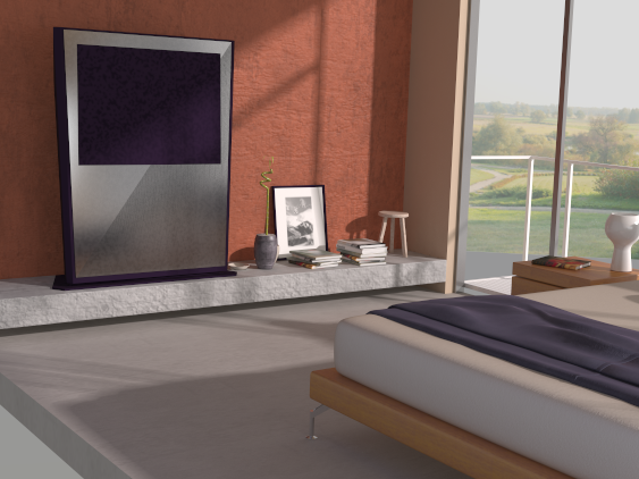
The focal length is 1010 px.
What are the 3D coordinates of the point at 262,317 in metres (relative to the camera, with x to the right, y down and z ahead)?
(-0.38, 0.53, 6.92)

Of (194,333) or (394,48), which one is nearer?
(194,333)

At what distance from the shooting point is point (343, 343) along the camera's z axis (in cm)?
441

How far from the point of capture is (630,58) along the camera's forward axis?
23689mm

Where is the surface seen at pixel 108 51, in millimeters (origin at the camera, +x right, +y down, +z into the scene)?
(-1295, -1159, 6296)

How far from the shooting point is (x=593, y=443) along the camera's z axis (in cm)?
324

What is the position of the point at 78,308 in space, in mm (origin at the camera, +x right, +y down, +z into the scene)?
(-1447, 412, 6256)

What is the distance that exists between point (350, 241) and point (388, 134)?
3.36ft

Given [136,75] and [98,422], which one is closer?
[98,422]

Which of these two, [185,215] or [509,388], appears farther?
[185,215]

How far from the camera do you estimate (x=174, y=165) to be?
6605 mm

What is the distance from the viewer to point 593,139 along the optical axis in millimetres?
24066

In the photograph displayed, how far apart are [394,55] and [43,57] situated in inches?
110

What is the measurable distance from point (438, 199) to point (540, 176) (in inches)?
673

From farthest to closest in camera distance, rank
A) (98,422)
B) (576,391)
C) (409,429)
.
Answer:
(98,422) → (409,429) → (576,391)

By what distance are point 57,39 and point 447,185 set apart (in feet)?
10.3

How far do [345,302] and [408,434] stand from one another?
3494mm

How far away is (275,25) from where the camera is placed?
736 cm

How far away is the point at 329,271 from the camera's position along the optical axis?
725 cm

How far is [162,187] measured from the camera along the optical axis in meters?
6.58

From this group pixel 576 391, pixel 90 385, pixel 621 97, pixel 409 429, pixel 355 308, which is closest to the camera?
pixel 576 391

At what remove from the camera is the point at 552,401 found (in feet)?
11.2

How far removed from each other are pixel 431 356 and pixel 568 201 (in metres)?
4.33
